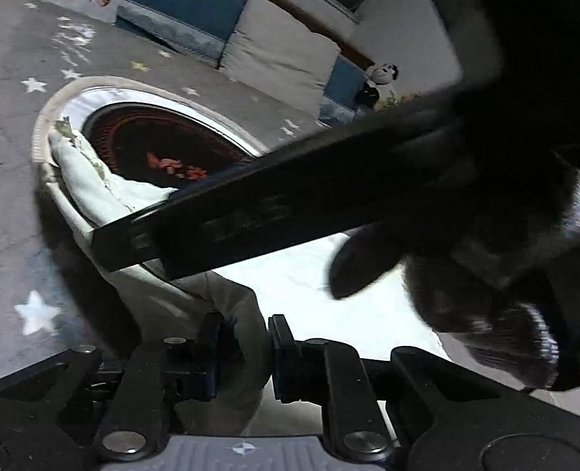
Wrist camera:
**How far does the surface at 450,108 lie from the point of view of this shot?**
About 9.1 centimetres.

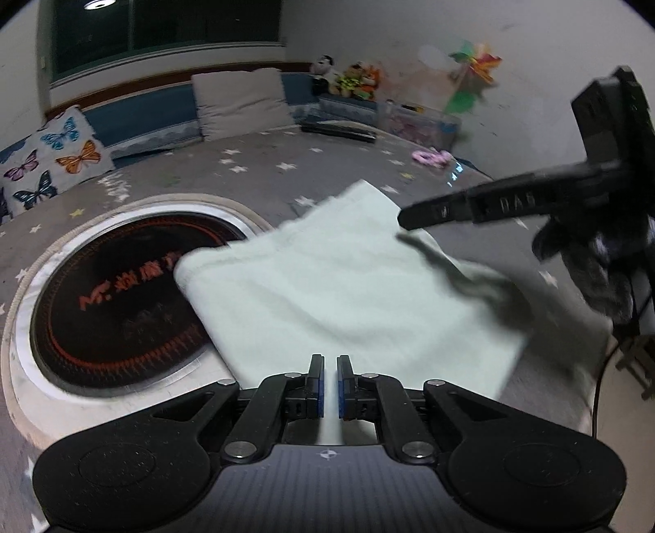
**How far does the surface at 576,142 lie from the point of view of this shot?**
About 99.8 centimetres.

